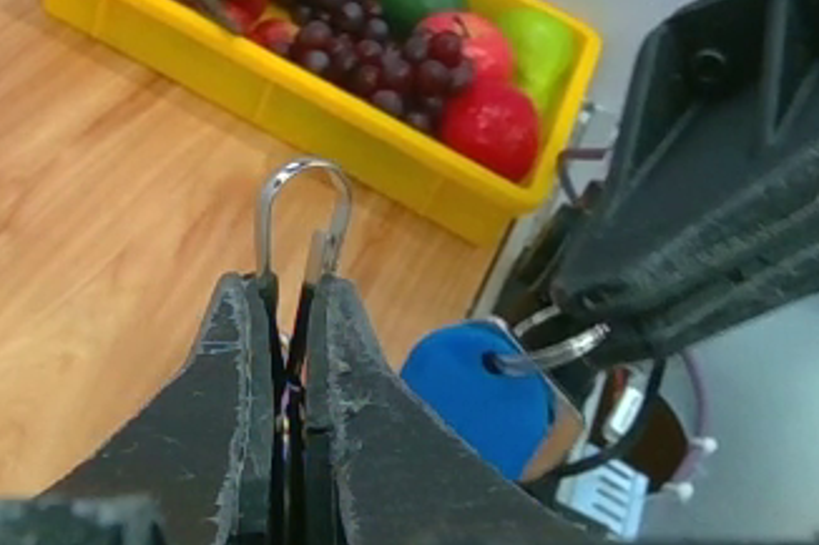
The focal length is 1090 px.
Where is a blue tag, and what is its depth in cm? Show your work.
Position in the image: (491, 408)
Edges: (433, 333), (541, 442)
Size in the image = √((541 - 433)² + (442 - 333)²) = 153 px
True size ≈ 2.1 cm
Distance from the camera = focal length × true size / size in the image = 1090 × 2.1 / 153 = 15.0 cm
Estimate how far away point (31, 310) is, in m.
0.566
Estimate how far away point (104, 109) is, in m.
0.696
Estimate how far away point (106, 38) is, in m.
0.732
